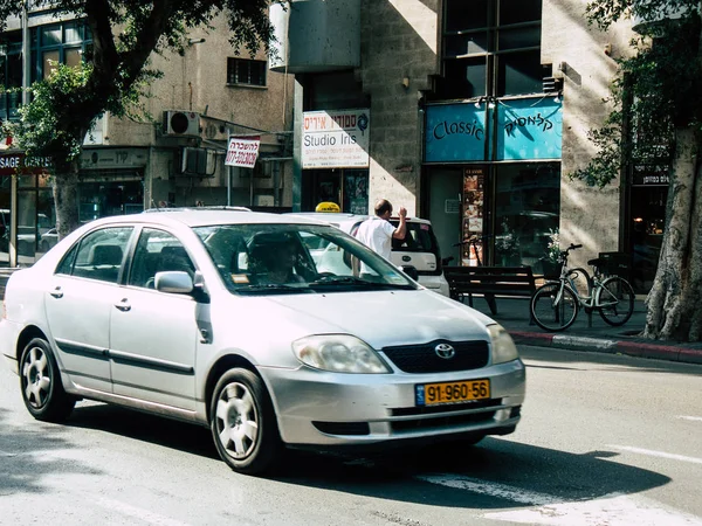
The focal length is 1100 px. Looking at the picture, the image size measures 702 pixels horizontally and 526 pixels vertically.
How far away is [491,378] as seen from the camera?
6.33 metres

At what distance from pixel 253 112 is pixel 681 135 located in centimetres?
2229

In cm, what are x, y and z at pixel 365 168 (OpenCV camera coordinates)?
(34, -217, 2538)

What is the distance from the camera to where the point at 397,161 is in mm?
24406

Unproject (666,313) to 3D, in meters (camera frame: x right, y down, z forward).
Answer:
(4.09, 0.66, 14.30)

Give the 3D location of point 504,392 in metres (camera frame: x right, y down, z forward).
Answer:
(0.89, 0.75, 6.41)

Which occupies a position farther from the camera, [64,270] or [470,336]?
[64,270]

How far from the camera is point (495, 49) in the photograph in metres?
22.9

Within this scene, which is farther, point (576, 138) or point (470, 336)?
point (576, 138)

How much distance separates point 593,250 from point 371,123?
6527 mm

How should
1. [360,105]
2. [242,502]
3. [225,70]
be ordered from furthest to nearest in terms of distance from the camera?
[225,70] > [360,105] > [242,502]

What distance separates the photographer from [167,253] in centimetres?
737

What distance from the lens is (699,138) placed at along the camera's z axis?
1391cm

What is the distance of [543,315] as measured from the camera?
15547 mm

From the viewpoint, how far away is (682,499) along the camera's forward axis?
592 cm

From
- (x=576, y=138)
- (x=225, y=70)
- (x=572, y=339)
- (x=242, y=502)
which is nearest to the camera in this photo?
(x=242, y=502)

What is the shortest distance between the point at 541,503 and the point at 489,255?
56.9ft

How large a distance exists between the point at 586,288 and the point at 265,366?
13.8 m

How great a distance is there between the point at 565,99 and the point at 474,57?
2.84 meters

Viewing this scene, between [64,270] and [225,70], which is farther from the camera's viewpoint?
[225,70]

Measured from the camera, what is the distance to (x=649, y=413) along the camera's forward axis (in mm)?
8992

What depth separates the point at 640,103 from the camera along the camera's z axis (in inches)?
576

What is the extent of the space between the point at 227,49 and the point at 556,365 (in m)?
24.0
